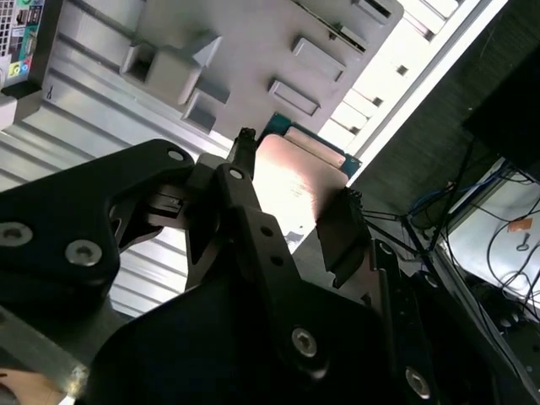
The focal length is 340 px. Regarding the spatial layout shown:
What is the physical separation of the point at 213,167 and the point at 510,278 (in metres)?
1.790

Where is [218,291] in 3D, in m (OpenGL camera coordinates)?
(-0.011, -0.020, -0.073)

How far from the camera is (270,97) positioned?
0.365 m

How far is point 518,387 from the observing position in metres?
0.081

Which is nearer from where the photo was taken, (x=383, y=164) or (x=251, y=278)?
(x=251, y=278)

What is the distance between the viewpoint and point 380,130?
0.389 meters

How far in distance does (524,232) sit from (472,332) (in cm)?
158.8

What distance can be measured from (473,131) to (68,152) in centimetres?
126.7

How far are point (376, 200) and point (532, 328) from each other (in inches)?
43.06

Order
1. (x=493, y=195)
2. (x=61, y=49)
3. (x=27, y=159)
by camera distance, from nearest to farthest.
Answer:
(x=61, y=49), (x=27, y=159), (x=493, y=195)

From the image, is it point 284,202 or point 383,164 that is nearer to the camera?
point 284,202

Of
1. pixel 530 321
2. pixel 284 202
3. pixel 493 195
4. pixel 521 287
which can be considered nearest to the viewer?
pixel 284 202

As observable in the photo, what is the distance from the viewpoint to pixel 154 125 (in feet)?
1.285

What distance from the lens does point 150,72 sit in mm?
220

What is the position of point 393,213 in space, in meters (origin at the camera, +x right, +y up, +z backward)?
(0.550, -0.057, -1.470)

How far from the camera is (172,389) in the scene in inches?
2.06

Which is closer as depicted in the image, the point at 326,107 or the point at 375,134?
the point at 326,107

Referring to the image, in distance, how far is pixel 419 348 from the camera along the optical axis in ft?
0.247

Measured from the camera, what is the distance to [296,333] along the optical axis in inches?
2.49

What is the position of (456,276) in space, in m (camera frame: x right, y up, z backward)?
(0.664, -0.266, -1.170)

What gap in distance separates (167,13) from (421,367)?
0.360m

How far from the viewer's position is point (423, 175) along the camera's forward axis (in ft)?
4.482

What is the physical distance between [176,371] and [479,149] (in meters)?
1.495
